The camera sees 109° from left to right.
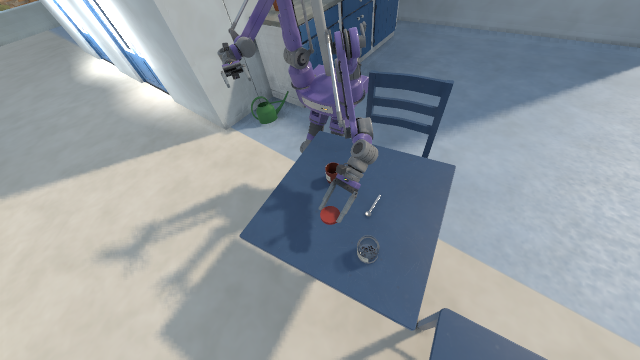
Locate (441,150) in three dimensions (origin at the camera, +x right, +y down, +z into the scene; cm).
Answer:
(108.7, -26.4, 205.8)

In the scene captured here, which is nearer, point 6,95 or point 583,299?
point 583,299

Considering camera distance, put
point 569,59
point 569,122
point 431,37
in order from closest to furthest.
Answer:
1. point 569,122
2. point 569,59
3. point 431,37

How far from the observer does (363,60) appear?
10.724 feet

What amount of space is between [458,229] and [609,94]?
2285 millimetres

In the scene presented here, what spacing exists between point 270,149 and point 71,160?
7.793 feet

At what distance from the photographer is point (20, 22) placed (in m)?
6.37

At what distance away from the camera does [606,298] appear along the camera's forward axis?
1259 millimetres

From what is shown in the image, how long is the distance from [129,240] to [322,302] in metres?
1.65

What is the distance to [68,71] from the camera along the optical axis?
444.7 centimetres

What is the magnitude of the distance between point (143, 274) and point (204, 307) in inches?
23.19

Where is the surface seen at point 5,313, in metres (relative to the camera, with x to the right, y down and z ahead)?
(-2.218, 0.941, 1.623)

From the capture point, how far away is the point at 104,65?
4.41m

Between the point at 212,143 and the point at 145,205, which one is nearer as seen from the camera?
the point at 145,205

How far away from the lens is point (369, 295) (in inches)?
29.39

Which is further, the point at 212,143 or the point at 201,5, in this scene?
the point at 212,143

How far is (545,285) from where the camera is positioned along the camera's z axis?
4.367ft

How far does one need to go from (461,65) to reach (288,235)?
318.9 cm

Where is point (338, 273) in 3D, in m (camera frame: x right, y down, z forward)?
(0.064, 0.325, 0.801)

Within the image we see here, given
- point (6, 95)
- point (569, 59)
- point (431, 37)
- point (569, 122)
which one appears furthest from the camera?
point (6, 95)

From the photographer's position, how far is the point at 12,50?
587.8cm

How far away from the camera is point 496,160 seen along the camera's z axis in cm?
191.8

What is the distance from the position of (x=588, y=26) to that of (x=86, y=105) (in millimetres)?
6823
